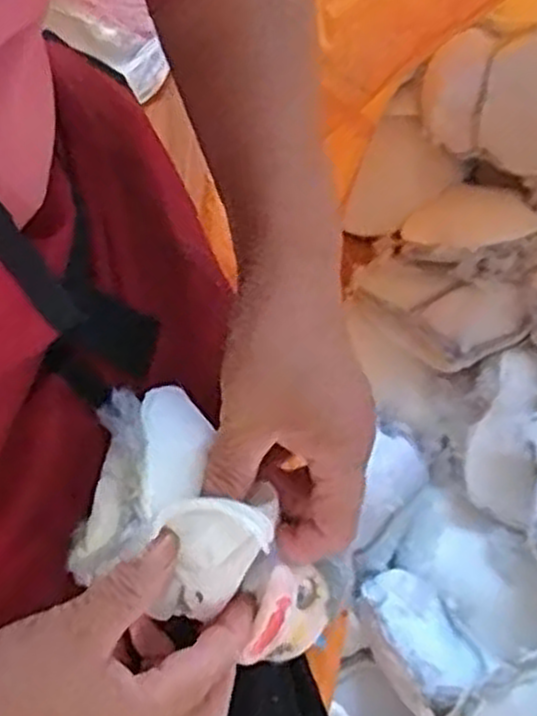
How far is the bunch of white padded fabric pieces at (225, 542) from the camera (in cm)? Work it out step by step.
Endpoints: (99, 471), (346, 590)
Actual size ≈ 12.5 cm
Size in the image = √((346 - 99)² + (590 - 471)²) = 274 px
Focal length ≈ 790 px
Distance from the camera = focal length · actual size / size in the image = 790 · 12.5 / 274 = 36.0 cm
